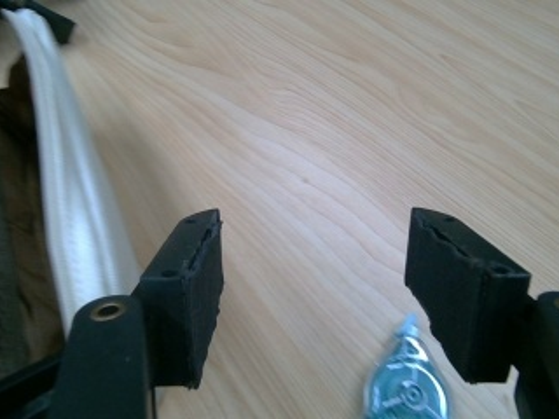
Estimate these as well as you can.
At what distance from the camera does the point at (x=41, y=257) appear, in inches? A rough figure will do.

About 9 inches

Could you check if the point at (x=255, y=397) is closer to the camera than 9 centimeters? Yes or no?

No

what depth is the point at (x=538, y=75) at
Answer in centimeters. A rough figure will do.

About 32 centimeters

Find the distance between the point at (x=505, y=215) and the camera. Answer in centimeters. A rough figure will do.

About 24 centimeters

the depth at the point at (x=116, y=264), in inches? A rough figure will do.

About 5 inches

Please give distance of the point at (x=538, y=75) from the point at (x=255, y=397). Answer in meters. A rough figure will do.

About 0.33 meters

